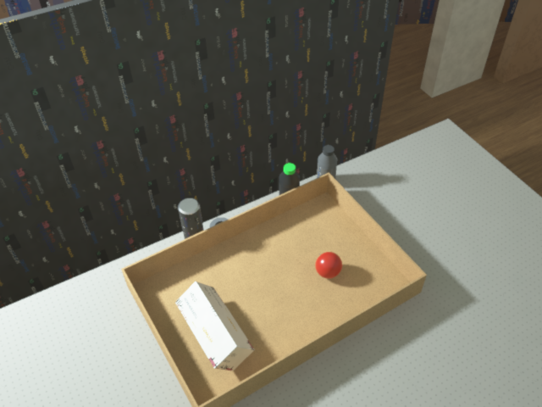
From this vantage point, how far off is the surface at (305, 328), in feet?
About 4.4 feet.
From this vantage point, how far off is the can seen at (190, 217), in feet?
About 4.7 feet.
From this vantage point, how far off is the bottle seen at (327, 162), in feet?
About 5.1 feet.
